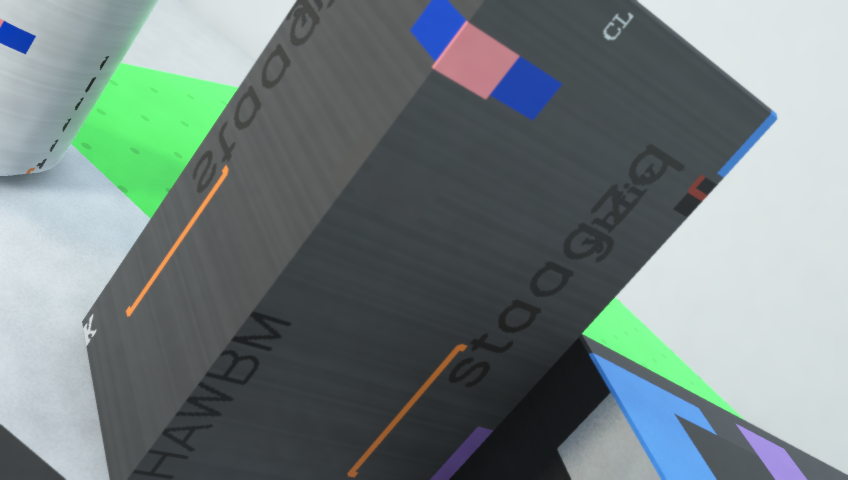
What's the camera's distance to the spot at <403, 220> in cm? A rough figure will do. 20 cm.
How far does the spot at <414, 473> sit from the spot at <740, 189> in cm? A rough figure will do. 340 cm.
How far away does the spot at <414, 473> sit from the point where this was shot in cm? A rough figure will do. 25 cm.
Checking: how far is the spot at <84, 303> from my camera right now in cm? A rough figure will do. 27 cm.
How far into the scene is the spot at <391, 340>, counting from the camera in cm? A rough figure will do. 22 cm.
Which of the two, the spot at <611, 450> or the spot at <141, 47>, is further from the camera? The spot at <141, 47>.
